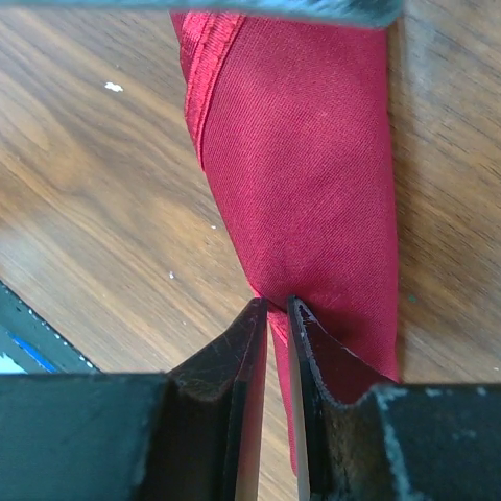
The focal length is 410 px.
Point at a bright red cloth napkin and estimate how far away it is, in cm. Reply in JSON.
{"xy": [286, 98], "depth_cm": 10.9}
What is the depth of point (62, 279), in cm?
26.8
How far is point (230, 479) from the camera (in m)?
0.068
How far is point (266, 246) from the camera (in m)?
0.131
